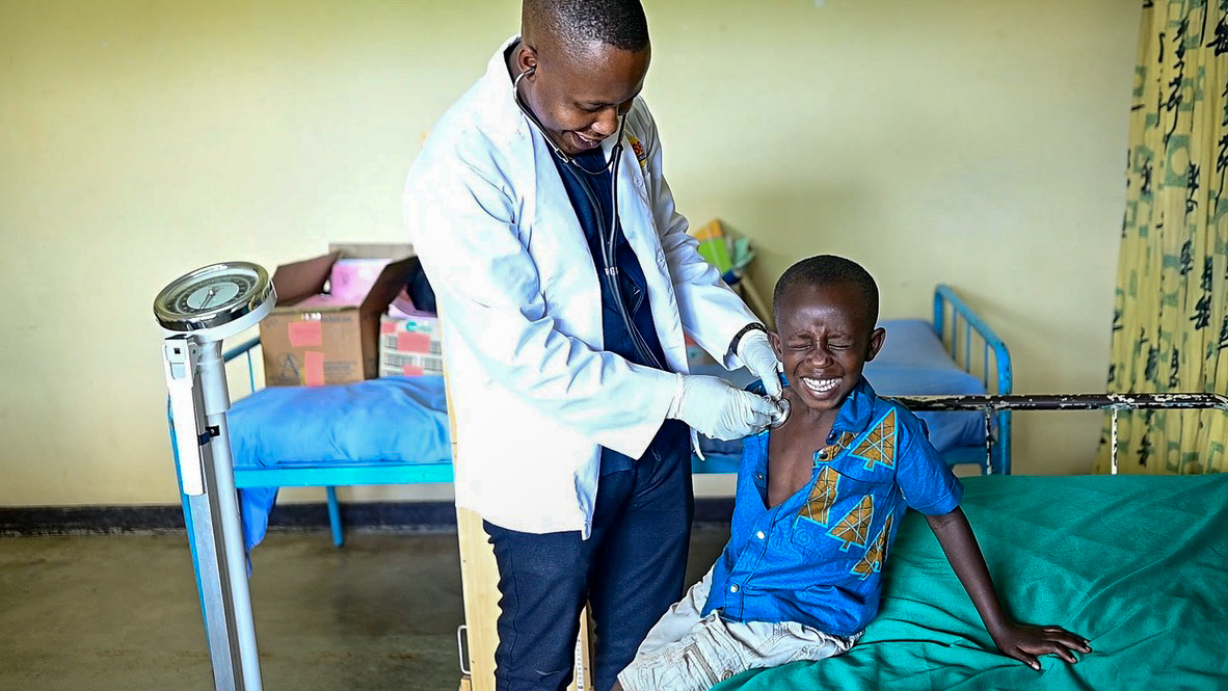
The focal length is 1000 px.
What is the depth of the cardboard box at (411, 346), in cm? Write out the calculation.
Edges: (379, 346), (441, 346)
Actual size ≈ 22.9 cm
Size in the image = 441 - 379 = 62 px
Distance from the camera = focal length * actual size / size in the image = 1000 * 22.9 / 62 = 369.4 cm
